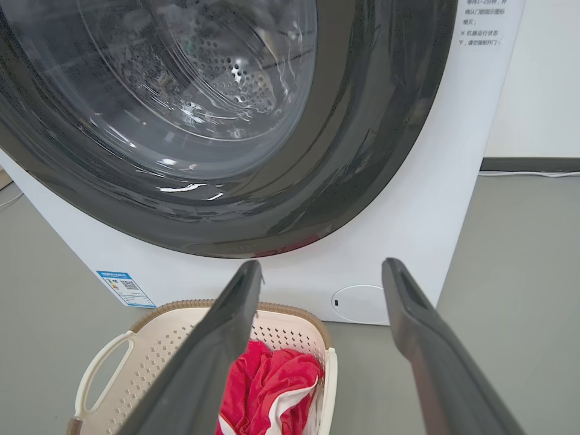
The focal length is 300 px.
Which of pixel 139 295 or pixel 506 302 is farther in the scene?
pixel 139 295

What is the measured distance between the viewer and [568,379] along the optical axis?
395 millimetres

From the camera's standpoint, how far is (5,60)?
0.32 m

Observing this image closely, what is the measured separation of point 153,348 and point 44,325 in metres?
0.42

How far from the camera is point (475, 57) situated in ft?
0.75

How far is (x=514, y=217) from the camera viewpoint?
640 millimetres

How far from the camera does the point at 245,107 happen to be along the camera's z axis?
344mm

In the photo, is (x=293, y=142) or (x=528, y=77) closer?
(x=293, y=142)

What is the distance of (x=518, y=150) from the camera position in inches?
30.02

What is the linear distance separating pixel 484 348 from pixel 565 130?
63.8 centimetres

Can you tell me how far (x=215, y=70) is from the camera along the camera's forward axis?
331mm

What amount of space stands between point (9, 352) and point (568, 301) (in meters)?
1.14

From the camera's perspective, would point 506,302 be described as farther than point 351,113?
Yes

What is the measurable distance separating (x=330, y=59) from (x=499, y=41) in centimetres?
13.6

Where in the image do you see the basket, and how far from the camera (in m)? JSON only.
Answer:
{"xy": [136, 369], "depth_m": 0.446}

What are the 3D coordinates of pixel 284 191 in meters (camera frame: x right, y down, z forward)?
(-0.005, -0.028, 0.327)

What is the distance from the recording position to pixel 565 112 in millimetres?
663

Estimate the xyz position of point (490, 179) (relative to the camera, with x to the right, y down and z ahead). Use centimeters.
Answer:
(53.8, -10.1, 74.7)
